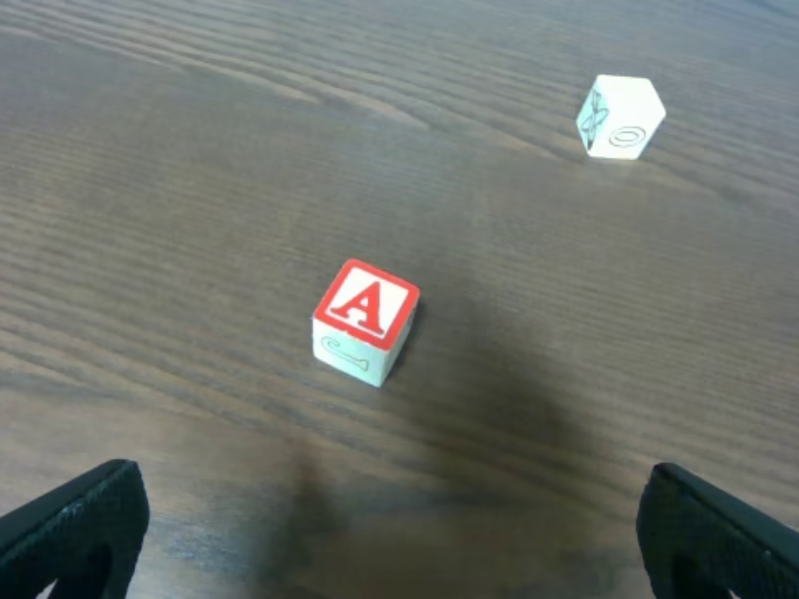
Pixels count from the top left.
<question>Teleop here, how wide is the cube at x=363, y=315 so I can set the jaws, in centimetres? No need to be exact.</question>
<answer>around 3 cm</answer>
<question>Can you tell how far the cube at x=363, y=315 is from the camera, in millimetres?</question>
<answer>around 187 mm</answer>
